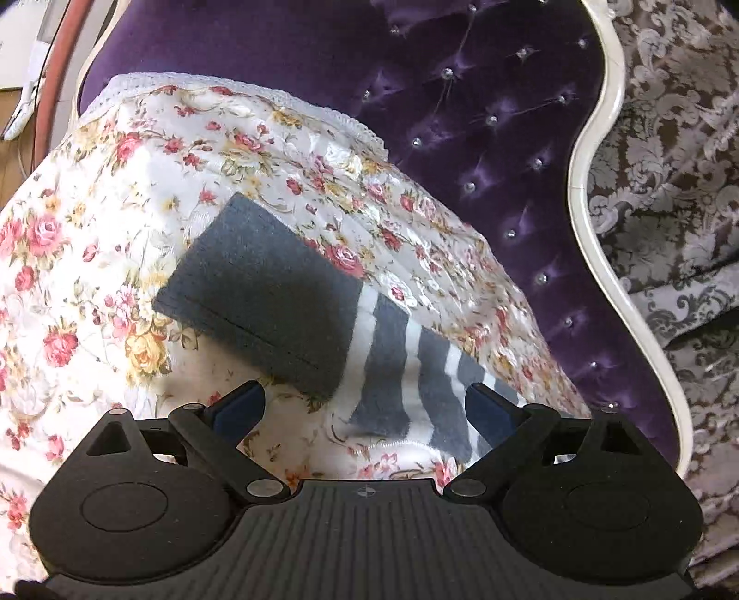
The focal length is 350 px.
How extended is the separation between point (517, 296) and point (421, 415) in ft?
1.104

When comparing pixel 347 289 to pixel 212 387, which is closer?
pixel 212 387

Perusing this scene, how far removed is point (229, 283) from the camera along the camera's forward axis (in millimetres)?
157

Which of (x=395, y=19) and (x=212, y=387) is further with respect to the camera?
(x=395, y=19)

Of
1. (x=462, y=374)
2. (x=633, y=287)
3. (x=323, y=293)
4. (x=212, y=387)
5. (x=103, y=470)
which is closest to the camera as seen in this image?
(x=103, y=470)

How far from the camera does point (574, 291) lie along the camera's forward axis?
49.0 cm

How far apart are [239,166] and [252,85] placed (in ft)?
0.465

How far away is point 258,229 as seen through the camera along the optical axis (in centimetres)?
17.5

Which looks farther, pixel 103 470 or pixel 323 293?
pixel 323 293

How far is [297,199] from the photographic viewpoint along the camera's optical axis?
21.6 centimetres

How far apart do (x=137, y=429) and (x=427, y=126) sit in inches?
19.71

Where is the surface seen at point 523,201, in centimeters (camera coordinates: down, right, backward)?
(-16.6, 24.5, -47.3)

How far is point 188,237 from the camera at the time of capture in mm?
156

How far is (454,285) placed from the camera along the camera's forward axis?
1.033ft

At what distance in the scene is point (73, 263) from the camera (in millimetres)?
140

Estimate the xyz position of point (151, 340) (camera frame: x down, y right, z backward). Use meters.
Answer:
(0.015, -0.100, -0.139)

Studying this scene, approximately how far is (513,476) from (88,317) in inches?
7.64

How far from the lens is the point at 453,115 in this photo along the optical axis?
16.98 inches

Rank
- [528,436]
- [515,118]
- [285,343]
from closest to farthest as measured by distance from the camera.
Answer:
[528,436], [285,343], [515,118]

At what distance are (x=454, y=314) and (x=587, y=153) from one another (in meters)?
0.420

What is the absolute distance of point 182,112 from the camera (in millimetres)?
182

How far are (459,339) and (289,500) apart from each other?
218mm

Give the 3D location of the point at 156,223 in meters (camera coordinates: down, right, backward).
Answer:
(-0.044, -0.107, -0.150)
